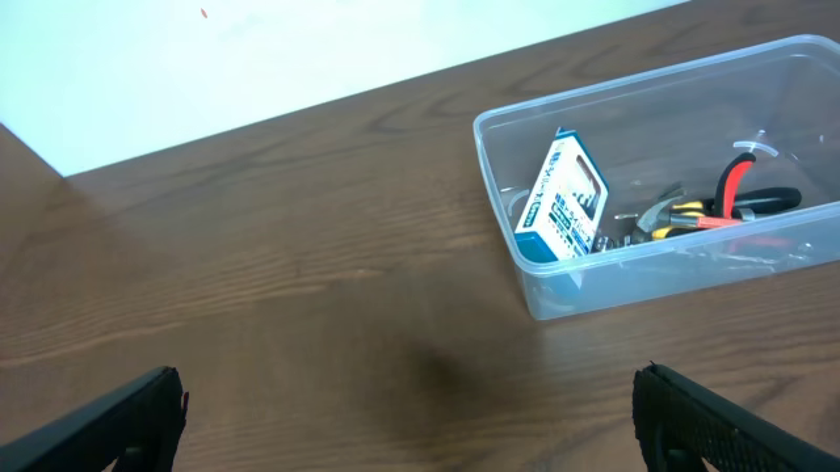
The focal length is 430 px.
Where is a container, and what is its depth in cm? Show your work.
Position in the image: (666, 122)
Opposite edges: (652, 71), (701, 287)
Size in the image = sqrt((701 - 652)^2 + (287 - 71)^2) = 221 px
Physical size: about 19.6 cm
Distance = focal length * physical size / size in the image = 430 * 19.6 / 221 = 38.1 cm
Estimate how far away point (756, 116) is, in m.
0.421
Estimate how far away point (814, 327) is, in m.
0.316
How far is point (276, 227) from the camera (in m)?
0.508
